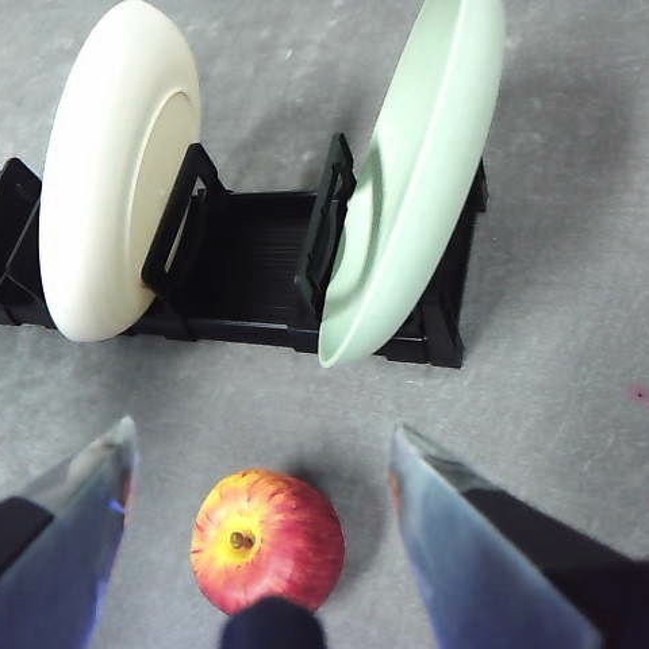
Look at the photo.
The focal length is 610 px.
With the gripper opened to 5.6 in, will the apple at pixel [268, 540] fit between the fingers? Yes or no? Yes.
